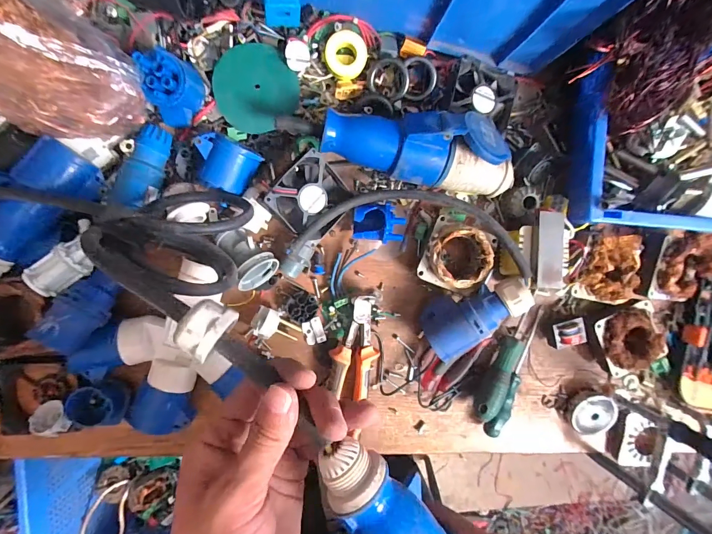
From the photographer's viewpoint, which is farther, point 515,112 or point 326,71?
point 515,112

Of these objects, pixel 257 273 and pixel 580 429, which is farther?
pixel 580 429

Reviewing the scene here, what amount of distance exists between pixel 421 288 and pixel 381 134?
0.646 ft

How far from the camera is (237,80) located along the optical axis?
40.6 centimetres

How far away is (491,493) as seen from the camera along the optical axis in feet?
4.130

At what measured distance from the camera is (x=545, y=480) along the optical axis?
4.267 feet

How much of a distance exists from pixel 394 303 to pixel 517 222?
0.191m

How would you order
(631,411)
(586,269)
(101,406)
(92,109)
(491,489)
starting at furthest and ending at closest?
1. (491,489)
2. (631,411)
3. (586,269)
4. (101,406)
5. (92,109)

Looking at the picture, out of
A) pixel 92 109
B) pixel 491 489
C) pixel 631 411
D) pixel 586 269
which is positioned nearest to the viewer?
pixel 92 109

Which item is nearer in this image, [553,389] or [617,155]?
[617,155]

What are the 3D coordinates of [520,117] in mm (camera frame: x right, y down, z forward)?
(214, -195, 475)

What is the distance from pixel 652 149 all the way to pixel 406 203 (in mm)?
269

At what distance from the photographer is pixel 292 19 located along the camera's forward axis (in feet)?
1.309

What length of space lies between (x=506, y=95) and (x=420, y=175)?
0.154 metres

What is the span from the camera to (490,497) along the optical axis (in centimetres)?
125.9

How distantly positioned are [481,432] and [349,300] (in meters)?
0.259

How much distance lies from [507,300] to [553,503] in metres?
1.356

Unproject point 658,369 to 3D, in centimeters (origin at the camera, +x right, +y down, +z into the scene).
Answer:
(42.9, 14.5, 51.6)

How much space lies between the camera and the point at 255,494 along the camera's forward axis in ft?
0.545

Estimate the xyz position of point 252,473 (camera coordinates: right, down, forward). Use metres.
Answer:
(-0.047, 0.095, 0.168)

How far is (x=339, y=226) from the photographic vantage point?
0.452m

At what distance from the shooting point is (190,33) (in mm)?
400

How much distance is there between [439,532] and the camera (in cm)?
20.1
